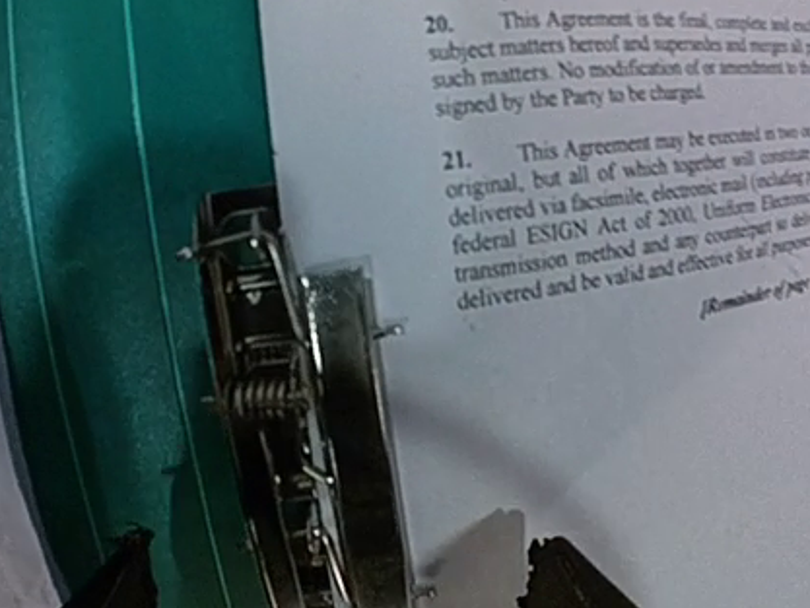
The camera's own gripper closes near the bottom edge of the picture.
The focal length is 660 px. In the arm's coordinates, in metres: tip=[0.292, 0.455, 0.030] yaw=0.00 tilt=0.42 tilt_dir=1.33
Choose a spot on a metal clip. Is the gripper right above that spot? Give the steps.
Metal clip: at (303, 434)
Going straight down, the gripper lands at: (338, 559)
Error right in the picture: about -0.005 m
Error up in the picture: about 0.023 m
Picture right, in the arm's axes = (cos(yaw), sin(yaw)) = (cos(0.00), sin(0.00)) = (1.000, 0.000)
Picture up, in the arm's axes = (-sin(yaw), cos(yaw)) = (0.000, 1.000)
Move = error right * picture right + error up * picture up = -0.005 * (1.000, 0.000) + 0.023 * (0.000, 1.000) = (-0.005, 0.023) m
New position = tip + move = (0.292, 0.455) + (-0.005, 0.023) = (0.287, 0.478) m
Length of the move = sqrt((-0.005)^2 + 0.023^2) = 0.024 m
Lined up (within 0.02 m)? 0.024 >= 0.02, so no
